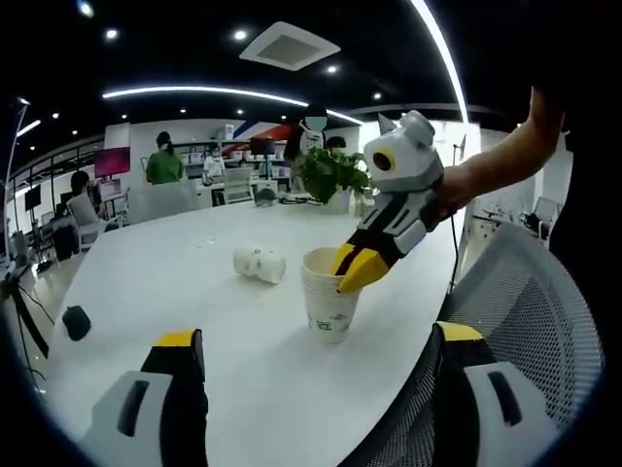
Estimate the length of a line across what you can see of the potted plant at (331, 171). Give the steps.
True size ~ 29.4 cm
Opposite edges: (308, 155), (361, 192)
Apparent size = sqrt((361 - 308)**2 + (192 - 155)**2) = 65 px
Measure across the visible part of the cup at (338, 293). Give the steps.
True size ~ 6.2 cm
Opposite edges: (304, 298), (360, 291)
Apparent size = sqrt((360 - 304)**2 + (298 - 291)**2) = 56 px
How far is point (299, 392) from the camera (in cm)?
16.5
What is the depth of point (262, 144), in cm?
403.4
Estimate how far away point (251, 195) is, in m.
3.177
